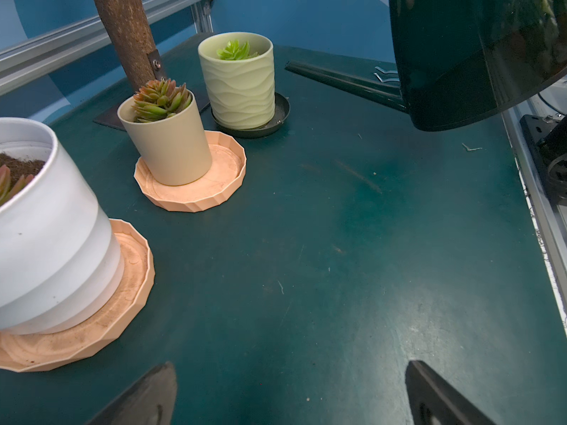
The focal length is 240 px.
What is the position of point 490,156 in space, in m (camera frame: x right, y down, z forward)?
(0.313, -0.078, 0.352)

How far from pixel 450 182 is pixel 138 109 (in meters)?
0.394

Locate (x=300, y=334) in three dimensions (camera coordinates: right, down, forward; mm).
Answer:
(16, 103, 208)

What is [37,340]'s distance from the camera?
198mm

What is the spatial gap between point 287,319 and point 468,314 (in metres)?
0.172

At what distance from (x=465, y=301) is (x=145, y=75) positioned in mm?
469

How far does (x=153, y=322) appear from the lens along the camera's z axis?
8.56 inches

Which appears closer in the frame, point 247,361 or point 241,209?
point 247,361

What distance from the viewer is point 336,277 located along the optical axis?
240mm

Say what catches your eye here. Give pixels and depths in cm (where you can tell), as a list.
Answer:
- glossy dark-green watering can (471, 62)
- lime succulent (235, 51): 36.8 cm
- wavy pot (240, 91): 34.5 cm

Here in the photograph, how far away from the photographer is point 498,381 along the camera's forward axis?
181mm

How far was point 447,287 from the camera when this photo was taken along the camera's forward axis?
231 millimetres

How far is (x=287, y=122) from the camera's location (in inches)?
16.33

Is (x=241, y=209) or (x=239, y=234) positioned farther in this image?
(x=241, y=209)

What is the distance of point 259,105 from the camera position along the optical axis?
0.367 metres

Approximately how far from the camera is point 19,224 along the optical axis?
0.133m

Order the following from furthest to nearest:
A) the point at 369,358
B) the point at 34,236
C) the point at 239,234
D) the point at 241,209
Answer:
the point at 241,209 → the point at 239,234 → the point at 369,358 → the point at 34,236

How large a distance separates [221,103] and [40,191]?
0.268 meters
